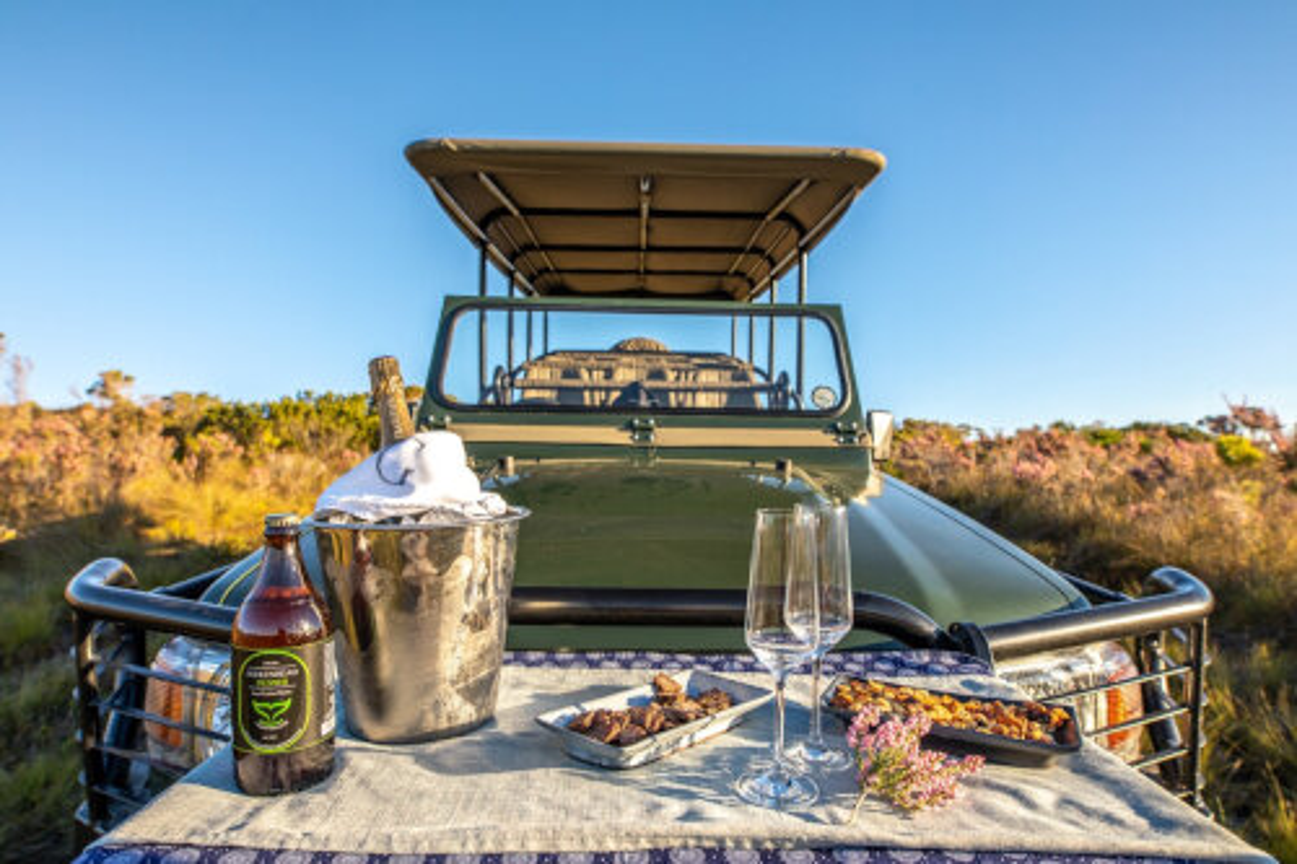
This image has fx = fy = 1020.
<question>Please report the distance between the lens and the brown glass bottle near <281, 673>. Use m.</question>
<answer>0.800m</answer>
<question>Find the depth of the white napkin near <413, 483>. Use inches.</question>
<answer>33.6in</answer>
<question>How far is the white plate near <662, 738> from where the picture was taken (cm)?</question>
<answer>81.9cm</answer>
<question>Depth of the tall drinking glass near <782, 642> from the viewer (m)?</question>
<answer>0.881m</answer>
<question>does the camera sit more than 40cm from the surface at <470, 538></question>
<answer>yes</answer>
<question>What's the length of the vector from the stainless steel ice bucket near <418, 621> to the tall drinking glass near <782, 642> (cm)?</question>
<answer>30.7cm</answer>
